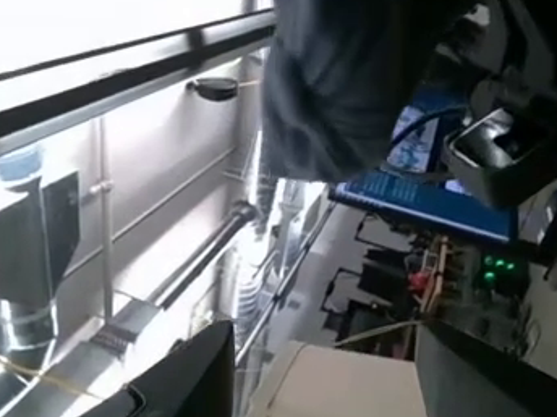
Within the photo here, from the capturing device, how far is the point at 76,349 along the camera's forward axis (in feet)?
10.719

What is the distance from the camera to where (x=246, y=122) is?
484.1 cm

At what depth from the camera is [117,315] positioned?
3.551 meters

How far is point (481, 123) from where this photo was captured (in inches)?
12.22

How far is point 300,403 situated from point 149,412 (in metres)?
0.382

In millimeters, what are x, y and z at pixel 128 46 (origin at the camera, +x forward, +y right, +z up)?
(1887, -529, 571)

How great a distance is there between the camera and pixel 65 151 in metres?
2.912

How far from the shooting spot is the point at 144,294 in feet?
13.045

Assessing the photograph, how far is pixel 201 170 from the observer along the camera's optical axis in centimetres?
453.7

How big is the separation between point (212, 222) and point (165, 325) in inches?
52.64

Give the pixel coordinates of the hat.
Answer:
[382,47]

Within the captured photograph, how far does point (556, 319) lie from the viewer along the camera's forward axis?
4.072 metres

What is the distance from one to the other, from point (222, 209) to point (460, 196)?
12.931ft

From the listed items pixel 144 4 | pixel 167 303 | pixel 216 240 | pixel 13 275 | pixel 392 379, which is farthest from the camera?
pixel 216 240

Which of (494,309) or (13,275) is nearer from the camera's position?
(13,275)

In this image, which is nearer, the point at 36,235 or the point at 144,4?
the point at 36,235

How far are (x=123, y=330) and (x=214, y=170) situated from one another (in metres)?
1.772

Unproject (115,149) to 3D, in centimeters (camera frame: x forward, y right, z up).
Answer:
(333.6, -102.9, 36.8)
